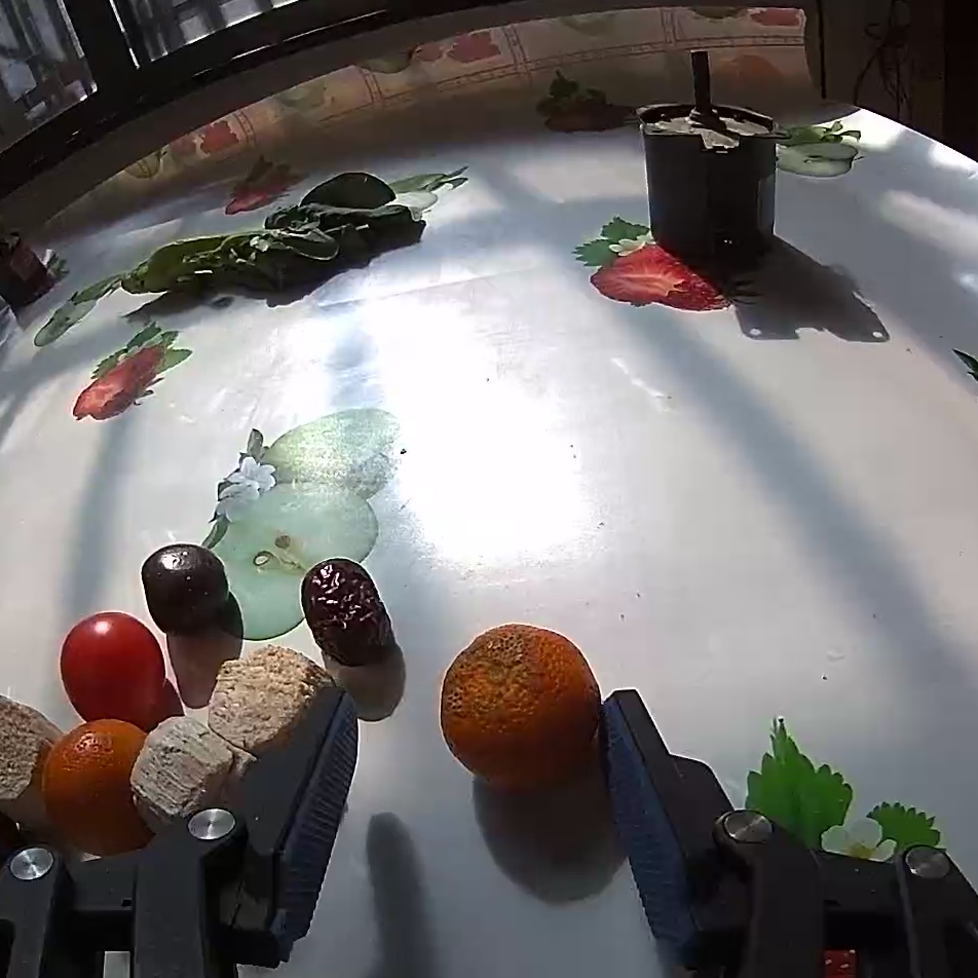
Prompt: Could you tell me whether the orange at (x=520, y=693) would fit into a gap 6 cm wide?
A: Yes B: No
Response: A

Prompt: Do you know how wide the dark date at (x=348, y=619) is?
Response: 1.7 cm.

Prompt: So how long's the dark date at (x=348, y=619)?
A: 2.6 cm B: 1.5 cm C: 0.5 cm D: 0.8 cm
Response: A

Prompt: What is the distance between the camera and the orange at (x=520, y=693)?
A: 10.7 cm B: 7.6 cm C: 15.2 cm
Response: A

